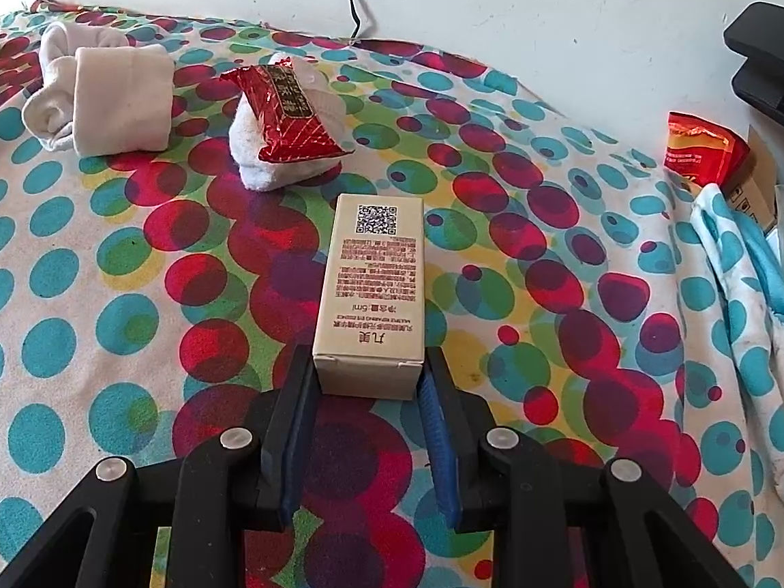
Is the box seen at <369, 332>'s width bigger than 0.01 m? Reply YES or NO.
YES
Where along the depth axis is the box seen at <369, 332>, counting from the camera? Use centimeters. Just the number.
10.8
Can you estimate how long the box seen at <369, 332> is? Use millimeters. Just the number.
64
